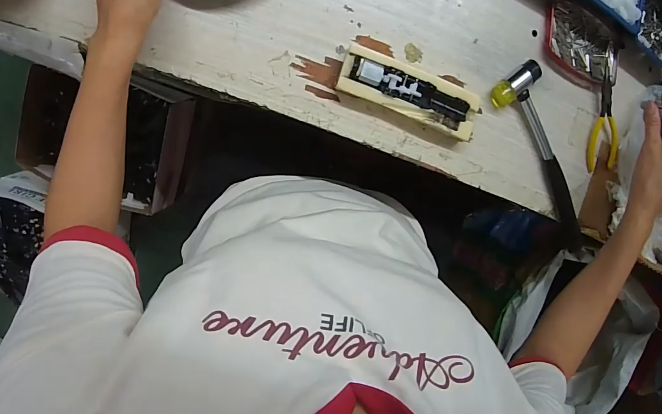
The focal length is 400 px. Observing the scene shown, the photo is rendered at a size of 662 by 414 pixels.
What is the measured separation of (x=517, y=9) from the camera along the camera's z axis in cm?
35.8

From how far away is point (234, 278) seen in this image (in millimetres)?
238

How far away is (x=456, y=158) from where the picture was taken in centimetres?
38.8

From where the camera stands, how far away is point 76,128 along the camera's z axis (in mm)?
263

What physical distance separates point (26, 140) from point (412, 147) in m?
0.776

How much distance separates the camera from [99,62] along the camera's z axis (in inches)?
9.66

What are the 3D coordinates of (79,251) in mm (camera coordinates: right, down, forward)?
(-164, 36, 224)

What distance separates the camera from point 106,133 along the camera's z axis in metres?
0.271

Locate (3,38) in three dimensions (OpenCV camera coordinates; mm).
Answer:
(-374, -185, 306)

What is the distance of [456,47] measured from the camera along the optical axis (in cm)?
36.1

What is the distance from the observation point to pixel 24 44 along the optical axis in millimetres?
311

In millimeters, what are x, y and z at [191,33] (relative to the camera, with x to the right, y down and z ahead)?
(-131, -166, 334)

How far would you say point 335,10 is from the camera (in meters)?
0.341
